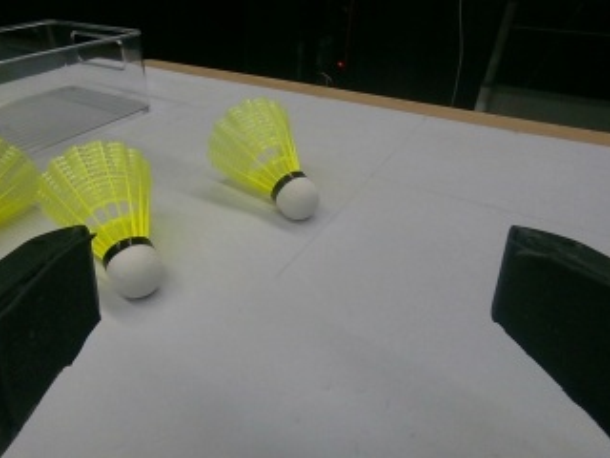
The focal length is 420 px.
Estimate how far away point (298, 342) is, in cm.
18.4
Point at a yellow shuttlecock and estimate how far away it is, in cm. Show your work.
Location: (250, 144)
Edges: (231, 177), (296, 150)
Apparent size = sqrt((296 - 231)**2 + (177 - 150)**2) = 70 px
Real size ~ 4.6 cm
Depth = focal length * real size / apparent size = 420 * 4.6 / 70 = 27.6 cm
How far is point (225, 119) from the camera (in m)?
0.268
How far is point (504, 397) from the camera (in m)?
0.161
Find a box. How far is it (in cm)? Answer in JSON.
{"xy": [58, 77], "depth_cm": 34.8}
